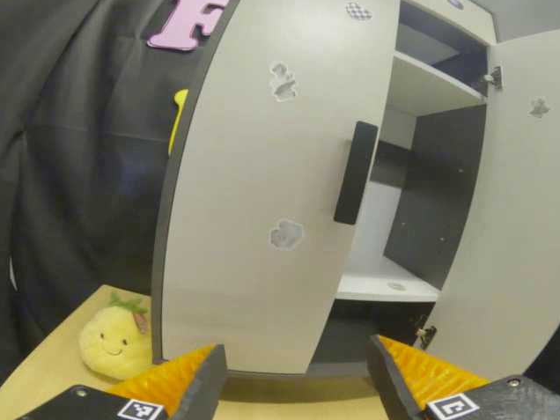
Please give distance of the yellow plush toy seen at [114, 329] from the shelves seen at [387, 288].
About 21.0 inches

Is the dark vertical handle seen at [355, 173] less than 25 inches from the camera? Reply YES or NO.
YES

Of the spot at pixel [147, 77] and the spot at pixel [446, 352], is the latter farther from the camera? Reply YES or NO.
NO

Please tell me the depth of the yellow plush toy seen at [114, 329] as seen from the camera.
About 16.9 inches

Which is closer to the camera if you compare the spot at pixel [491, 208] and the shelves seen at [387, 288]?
The spot at pixel [491, 208]

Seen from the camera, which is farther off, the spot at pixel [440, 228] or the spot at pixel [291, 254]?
The spot at pixel [440, 228]

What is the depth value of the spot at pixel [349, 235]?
About 14.9 inches

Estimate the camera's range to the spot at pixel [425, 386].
About 3.3 inches

